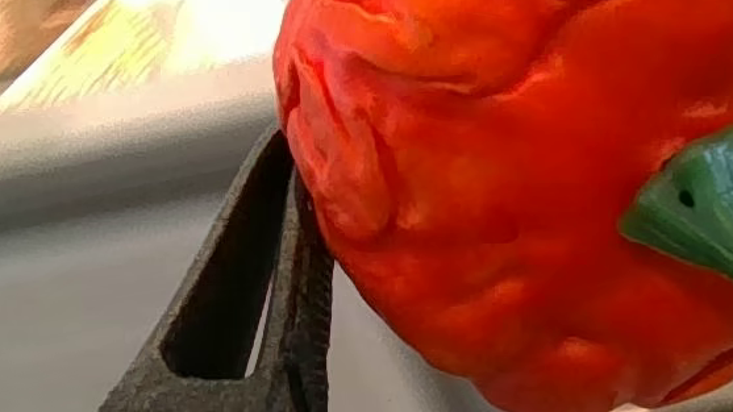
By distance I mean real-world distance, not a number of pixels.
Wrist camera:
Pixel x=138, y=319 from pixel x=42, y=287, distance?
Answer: 0.038 m.
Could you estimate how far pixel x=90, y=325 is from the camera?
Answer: 0.361 m.
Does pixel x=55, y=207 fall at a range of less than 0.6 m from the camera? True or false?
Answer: True.
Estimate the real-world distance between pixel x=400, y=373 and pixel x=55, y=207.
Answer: 0.148 m.
